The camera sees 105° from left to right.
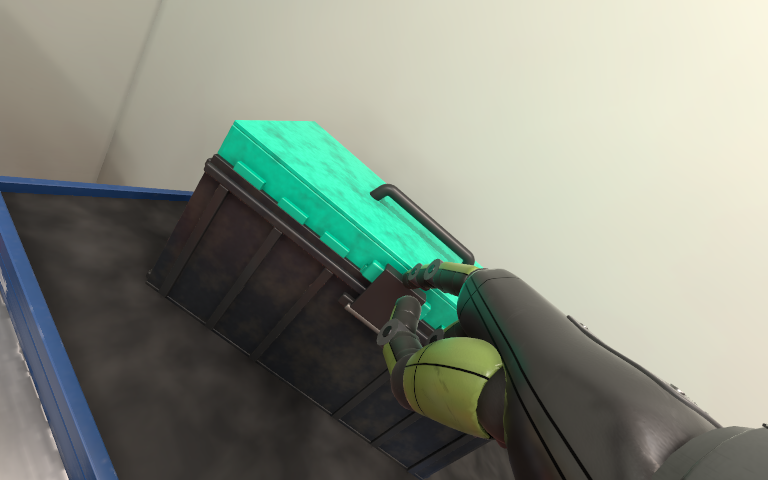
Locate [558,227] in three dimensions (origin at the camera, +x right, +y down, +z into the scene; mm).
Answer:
(268, -19, 458)

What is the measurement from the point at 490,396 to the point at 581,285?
0.45m

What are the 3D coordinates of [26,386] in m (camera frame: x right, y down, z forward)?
(-0.244, 0.100, 0.203)

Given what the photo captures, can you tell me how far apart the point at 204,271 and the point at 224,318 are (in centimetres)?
4.8

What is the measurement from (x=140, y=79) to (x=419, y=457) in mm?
1283

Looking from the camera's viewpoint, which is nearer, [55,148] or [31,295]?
[31,295]

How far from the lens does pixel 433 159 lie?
1.771 ft

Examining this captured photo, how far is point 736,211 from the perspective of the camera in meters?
0.37

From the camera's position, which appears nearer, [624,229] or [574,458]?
[574,458]

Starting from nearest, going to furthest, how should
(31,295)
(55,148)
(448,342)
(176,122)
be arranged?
(448,342)
(31,295)
(176,122)
(55,148)

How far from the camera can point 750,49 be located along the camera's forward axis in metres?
0.36

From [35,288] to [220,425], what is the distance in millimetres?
163

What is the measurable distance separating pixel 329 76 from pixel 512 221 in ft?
1.56

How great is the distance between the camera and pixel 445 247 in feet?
1.09

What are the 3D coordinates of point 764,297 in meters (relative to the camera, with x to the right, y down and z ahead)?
(0.464, 0.070, 0.364)

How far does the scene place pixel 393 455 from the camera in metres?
0.31

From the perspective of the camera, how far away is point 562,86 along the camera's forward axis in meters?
0.44

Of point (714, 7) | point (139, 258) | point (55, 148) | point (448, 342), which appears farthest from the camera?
point (55, 148)

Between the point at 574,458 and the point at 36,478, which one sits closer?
the point at 574,458

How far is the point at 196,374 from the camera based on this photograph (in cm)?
24.7

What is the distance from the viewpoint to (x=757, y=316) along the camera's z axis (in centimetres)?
36.7

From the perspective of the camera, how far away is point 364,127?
600mm

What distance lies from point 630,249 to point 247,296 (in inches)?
19.44
